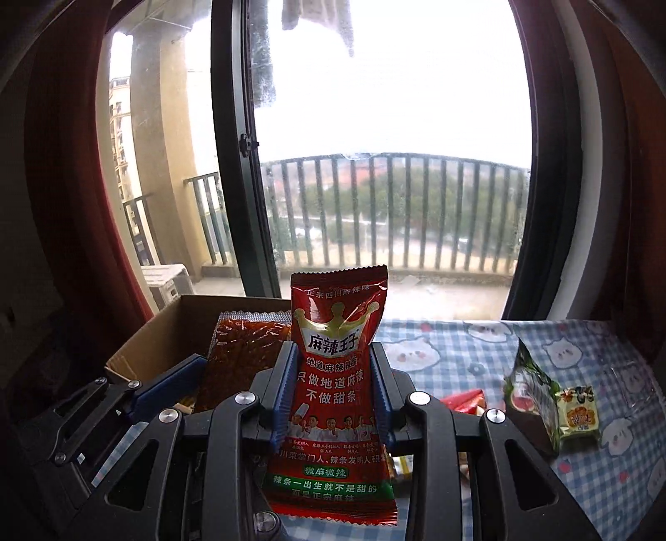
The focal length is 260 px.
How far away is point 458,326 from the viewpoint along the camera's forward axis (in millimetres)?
468

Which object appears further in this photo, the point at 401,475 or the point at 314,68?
the point at 314,68

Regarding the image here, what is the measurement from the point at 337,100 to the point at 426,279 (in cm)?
53.3

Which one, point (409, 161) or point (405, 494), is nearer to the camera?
point (405, 494)

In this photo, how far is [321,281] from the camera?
15.4 cm

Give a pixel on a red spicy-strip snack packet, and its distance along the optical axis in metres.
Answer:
(337,375), 0.112 metres

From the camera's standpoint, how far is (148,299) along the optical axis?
1068mm

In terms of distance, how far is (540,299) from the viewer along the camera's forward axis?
1.785ft

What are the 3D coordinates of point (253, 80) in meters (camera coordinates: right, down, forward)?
(-0.203, -0.534, 0.486)

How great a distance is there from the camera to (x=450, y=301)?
0.71 metres

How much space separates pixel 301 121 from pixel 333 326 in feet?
1.94

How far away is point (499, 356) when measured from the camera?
15.19 inches

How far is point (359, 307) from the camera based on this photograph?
13.9cm

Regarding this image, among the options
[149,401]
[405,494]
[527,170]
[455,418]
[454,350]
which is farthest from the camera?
[527,170]

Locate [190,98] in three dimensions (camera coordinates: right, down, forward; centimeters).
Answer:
(-43.5, -57.7, 53.9)

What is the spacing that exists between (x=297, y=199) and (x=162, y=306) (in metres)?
1.24

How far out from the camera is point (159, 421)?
6.1cm

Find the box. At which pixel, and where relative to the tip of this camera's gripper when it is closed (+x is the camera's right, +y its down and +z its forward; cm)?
(167,333), offset (-25.6, 3.8, 20.5)

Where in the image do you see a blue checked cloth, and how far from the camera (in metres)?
(479, 354), 0.398 metres

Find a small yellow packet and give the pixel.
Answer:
[578, 412]

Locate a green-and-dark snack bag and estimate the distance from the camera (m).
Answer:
(533, 395), 0.235 m

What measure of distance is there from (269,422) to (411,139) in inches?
24.58
